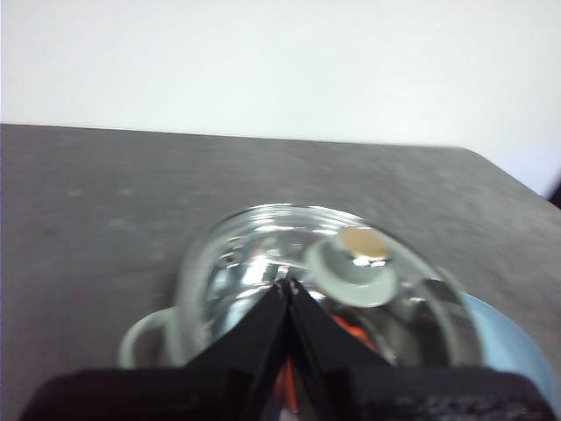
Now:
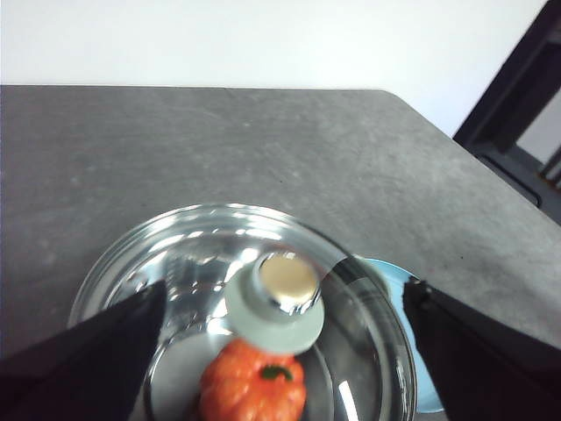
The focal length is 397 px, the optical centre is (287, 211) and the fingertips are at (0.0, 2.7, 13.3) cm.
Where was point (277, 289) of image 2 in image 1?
[353, 249]
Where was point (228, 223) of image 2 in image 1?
[310, 222]
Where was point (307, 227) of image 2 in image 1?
[381, 230]
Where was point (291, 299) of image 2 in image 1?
[365, 257]
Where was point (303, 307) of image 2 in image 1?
[375, 263]
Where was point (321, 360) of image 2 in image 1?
[380, 343]
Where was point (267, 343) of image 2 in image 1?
[342, 294]
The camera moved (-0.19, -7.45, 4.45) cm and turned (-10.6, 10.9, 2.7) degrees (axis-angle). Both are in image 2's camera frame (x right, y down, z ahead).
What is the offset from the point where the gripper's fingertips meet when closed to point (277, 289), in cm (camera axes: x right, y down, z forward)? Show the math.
In image 1: (353, 249)
Lens distortion: small
With the camera's turn undone = (353, 249) rotated by (10.6, -10.9, -2.7) degrees = (277, 174)
Shift in y = 174 - 289 = -115 px
Pixels from centre = 174 - 211 = -37 px
Depth = (focal length * move down - pixels from centre * move ahead) / shift = (397 * (-7.45) - (-37) * 4.45) / (-115) = (-2957.65 - (-164.65)) / (-115) = -2793 / (-115) = 24.3 cm
Right of the camera = (x - centre x) * depth / focal length = (277 - 287) * 24.3 / 397 = -0.6 cm
Down from the camera = (y - centre y) * depth / focal length = (289 - 211) * 24.3 / 397 = 4.8 cm
Offset = (right, down, depth) - fingertips = (-0.6, 4.8, 24.3) - (0.0, 2.7, 13.3) = (-0.6, 2.1, 11.0) cm
Between the fingers? no
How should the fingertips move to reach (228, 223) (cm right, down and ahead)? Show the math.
In image 1: (310, 222)
Lens distortion: small
With the camera's turn undone = (310, 222) rotated by (10.6, -10.9, -2.7) degrees = (233, 148)
Shift in y = 148 - 223 = -75 px
Pixels from centre = 148 - 211 = -63 px
Depth = (focal length * move down - pixels from centre * move ahead) / shift = (397 * (-7.45) - (-63) * 4.45) / (-75) = (-2957.65 - (-280.35)) / (-75) = -2677.3 / (-75) = 35.7 cm
Right of the camera = (x - centre x) * depth / focal length = (228 - 287) * 35.7 / 397 = -5.3 cm
Down from the camera = (y - centre y) * depth / focal length = (223 - 211) * 35.7 / 397 = 1.1 cm
Offset = (right, down, depth) - fingertips = (-5.3, 1.1, 35.7) - (0.0, 2.7, 13.3) = (-5.3, -1.6, 22.4) cm
Between the fingers? no
